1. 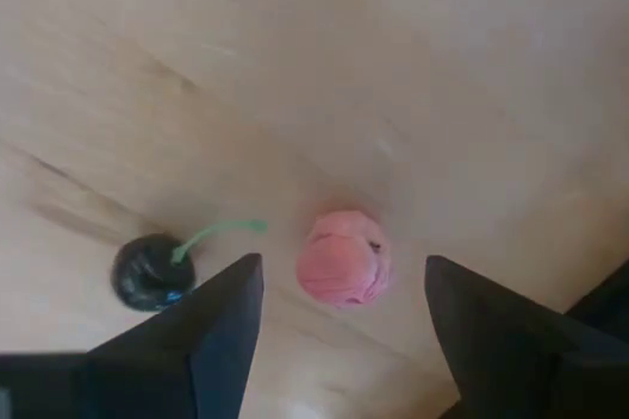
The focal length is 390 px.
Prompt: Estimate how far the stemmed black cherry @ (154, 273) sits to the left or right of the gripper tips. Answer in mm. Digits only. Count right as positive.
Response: -60

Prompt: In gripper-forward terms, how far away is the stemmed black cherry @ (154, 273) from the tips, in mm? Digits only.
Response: 8

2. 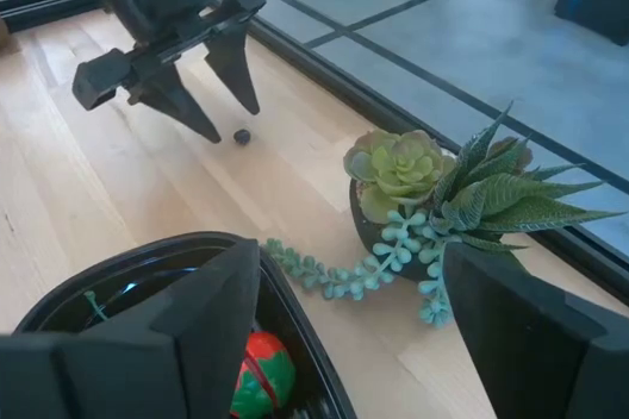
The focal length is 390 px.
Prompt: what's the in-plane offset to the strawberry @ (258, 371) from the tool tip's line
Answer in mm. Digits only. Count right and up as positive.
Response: [-39, -94]

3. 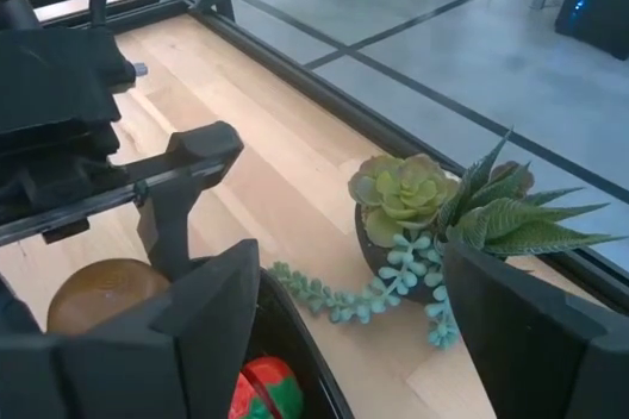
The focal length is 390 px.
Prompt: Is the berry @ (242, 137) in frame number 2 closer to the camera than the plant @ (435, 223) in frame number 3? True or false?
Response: False

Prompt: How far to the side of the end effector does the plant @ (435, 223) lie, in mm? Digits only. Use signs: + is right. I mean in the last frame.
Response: +61

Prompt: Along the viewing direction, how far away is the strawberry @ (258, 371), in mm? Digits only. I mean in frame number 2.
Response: 197

